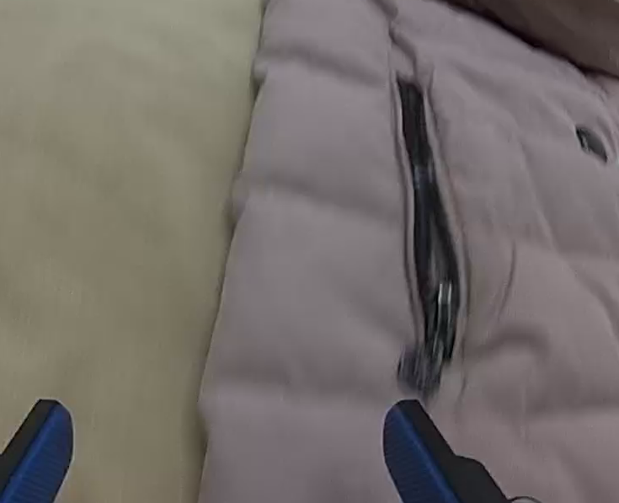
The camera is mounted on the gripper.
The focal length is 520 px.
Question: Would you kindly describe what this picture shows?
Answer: A padded, pinkish-grey garment with a dark zip lies on a plain yellowish-beige surface, with two blue and black gripper fingers at the bottom edge.

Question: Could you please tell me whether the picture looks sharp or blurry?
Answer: Somewhat blurry

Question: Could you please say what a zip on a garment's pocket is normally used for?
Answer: Opening and closing the pocket

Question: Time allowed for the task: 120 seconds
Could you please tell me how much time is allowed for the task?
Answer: The time allowed for the task is 120 seconds.

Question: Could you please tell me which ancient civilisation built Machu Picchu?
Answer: The Inca

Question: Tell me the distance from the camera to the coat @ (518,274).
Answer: 192mm

